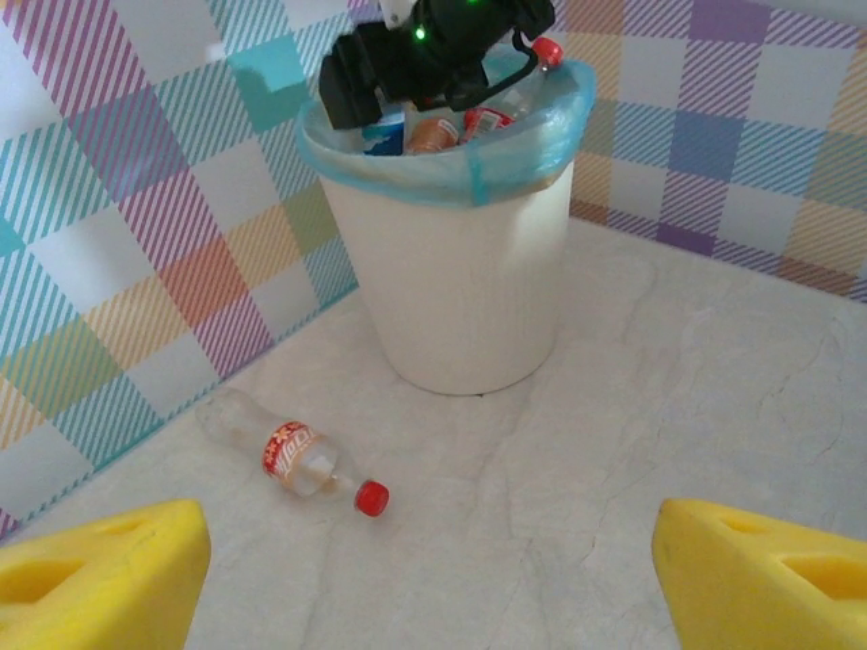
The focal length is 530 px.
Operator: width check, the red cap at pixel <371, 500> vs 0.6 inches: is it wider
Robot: Yes
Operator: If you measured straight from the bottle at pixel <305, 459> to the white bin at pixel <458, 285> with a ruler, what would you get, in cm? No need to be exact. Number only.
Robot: 22
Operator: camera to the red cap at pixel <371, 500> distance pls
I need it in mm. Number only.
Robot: 484
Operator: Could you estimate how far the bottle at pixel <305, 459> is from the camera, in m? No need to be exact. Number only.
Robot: 0.51
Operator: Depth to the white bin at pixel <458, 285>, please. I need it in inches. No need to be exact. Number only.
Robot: 19
